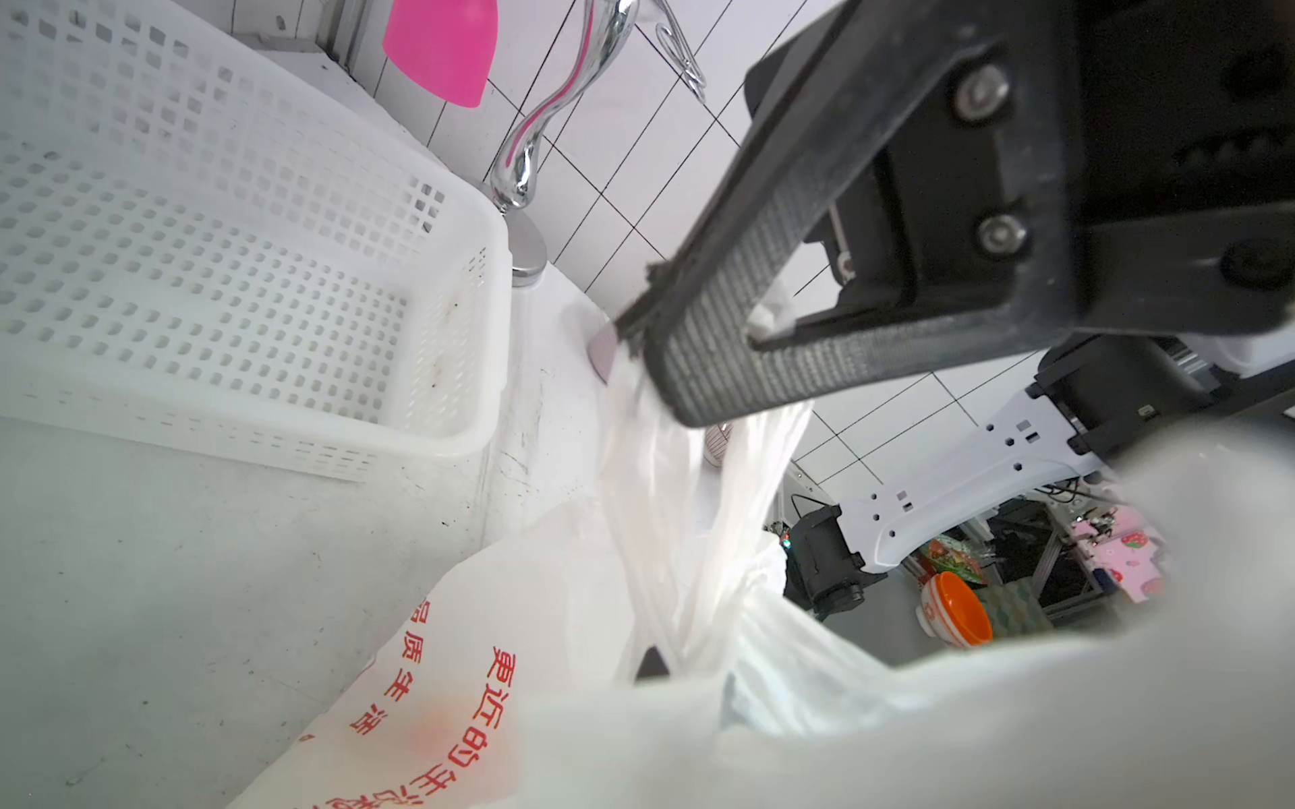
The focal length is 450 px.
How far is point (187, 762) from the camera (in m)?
0.197
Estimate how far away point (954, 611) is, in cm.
72.0
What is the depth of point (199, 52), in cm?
29.1
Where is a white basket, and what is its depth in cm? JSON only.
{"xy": [258, 279], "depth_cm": 32.8}
